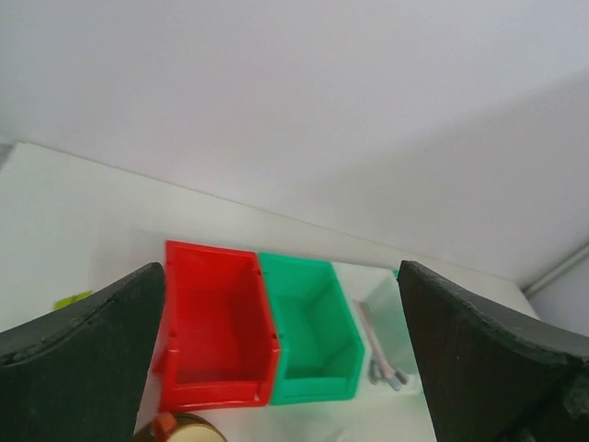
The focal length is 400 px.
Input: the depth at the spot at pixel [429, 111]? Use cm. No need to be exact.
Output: About 63 centimetres from the camera.
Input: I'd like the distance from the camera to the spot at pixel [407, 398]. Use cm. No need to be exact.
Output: The camera is 58 centimetres from the spot at pixel [407, 398].
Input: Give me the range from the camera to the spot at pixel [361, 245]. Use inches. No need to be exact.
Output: Close to 31 inches.
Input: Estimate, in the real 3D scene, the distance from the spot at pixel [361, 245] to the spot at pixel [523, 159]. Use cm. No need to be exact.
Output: Straight line: 33 centimetres.
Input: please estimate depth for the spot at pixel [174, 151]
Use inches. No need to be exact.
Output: Its depth is about 24 inches.
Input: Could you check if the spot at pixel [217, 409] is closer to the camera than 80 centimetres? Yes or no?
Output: yes
